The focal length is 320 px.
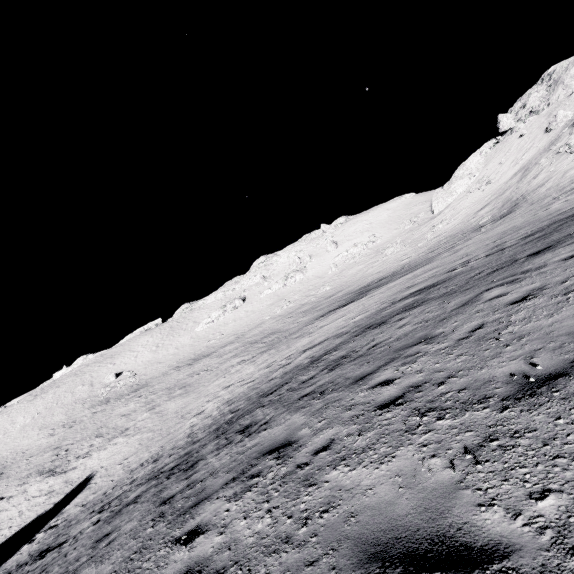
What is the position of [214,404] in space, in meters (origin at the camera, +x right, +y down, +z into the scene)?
(-5.14, 8.35, 23.19)

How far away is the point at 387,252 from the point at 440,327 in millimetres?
50044

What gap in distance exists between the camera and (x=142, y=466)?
19660 mm

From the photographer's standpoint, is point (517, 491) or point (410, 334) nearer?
point (517, 491)

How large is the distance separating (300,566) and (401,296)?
50.6ft

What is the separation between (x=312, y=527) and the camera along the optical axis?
3.57 meters

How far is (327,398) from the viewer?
7589 millimetres

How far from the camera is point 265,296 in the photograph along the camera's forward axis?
2803 inches

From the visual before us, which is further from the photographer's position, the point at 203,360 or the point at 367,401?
the point at 203,360

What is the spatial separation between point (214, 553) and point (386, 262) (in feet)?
164

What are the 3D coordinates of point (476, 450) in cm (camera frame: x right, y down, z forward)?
(193, 166, 328)

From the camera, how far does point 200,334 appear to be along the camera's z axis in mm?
68458

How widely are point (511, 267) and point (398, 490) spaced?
394 inches

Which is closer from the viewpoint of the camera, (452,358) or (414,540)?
(414,540)

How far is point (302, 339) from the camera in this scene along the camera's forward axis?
24.5 m

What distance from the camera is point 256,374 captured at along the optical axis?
23.1 metres

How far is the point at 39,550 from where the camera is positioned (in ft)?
52.7

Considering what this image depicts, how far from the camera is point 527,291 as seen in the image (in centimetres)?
732

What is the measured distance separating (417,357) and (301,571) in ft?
15.9

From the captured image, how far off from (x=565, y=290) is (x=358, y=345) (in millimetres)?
6578

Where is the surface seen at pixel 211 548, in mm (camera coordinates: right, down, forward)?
(-976, 3394, 4299)

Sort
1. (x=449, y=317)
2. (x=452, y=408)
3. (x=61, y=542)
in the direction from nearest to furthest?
(x=452, y=408), (x=449, y=317), (x=61, y=542)

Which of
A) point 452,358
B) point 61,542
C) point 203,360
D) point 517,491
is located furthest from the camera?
point 203,360
